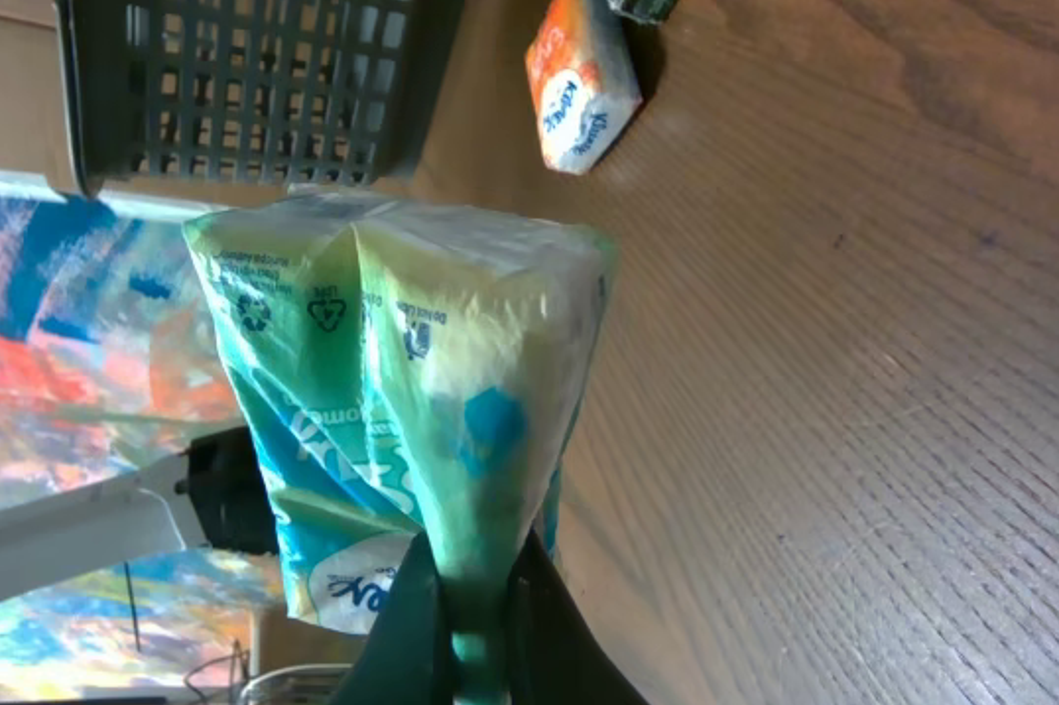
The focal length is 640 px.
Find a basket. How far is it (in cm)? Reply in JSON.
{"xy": [239, 89], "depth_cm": 50.4}
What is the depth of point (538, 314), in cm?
6.0
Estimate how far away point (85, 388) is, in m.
1.08
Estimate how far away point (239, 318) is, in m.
0.08
